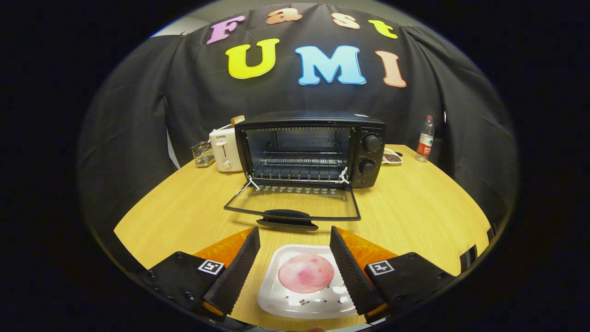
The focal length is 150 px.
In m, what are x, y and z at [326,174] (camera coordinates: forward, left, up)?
(0.364, -0.066, -0.016)

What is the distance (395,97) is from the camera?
607 mm

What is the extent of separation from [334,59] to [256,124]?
0.653 meters

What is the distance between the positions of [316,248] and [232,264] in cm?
15.8

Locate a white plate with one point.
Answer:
[304,288]

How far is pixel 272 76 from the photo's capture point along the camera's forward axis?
606 millimetres

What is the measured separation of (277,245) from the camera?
0.209m

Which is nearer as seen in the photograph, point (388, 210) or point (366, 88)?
point (388, 210)

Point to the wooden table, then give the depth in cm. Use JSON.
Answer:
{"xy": [414, 207], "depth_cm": 25.9}

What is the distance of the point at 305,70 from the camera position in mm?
586

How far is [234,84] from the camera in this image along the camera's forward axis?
0.618 m

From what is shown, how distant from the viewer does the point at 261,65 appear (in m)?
0.572

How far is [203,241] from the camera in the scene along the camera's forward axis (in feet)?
0.638

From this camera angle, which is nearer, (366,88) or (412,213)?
(412,213)

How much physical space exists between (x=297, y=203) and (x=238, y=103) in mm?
682

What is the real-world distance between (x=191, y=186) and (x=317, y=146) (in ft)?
1.473

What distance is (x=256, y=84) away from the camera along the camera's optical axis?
0.627m

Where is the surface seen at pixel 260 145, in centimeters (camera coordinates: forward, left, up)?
(40.0, 10.7, 7.4)

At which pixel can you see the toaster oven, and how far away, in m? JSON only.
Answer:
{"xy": [313, 147], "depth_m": 0.514}

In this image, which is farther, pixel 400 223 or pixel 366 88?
pixel 366 88
